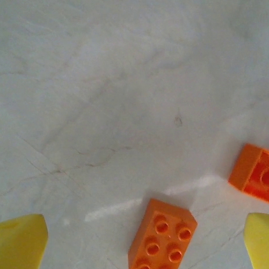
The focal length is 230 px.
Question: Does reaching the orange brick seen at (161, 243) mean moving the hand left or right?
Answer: right

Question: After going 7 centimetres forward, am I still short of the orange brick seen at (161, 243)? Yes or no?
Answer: no

